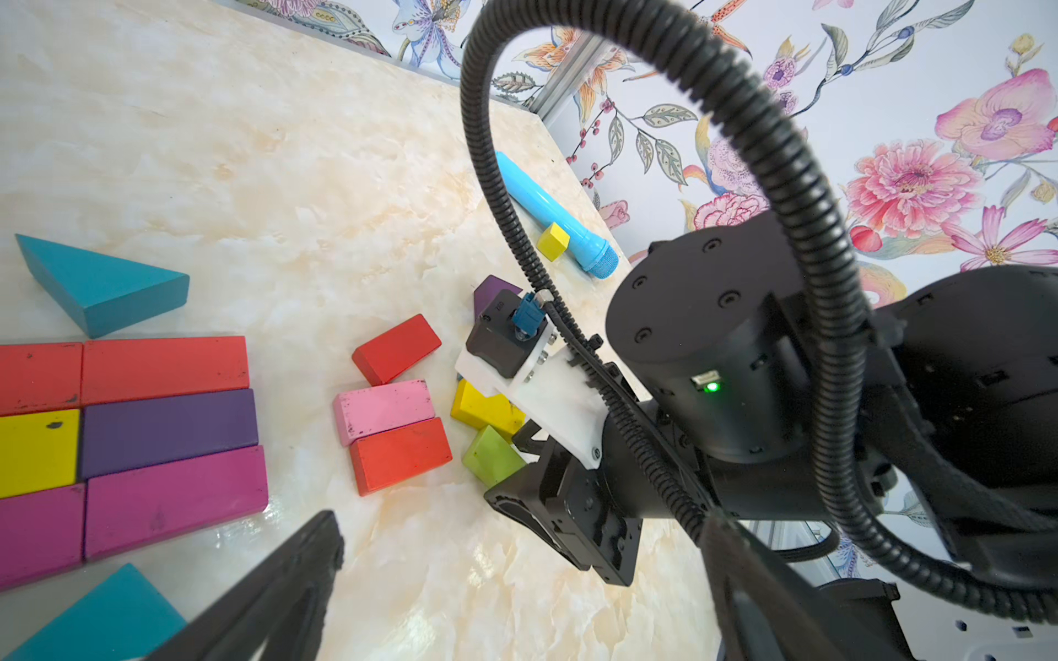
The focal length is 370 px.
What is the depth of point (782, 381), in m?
0.102
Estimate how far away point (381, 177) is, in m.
0.362
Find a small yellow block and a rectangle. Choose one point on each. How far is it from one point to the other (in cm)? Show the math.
Small yellow block: at (475, 409), depth ≈ 28.7 cm
Rectangle: at (152, 503), depth ≈ 15.9 cm
Offset in the image plane ≈ 12.3 cm
Depth offset = 28.7 − 15.9 = 12.8 cm
Total distance = √(offset in the image plane² + depth offset²) = √(12.3² + 12.8²) = 17.8 cm
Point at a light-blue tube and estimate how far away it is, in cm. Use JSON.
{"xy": [597, 258], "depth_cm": 50.1}
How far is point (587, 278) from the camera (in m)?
0.527
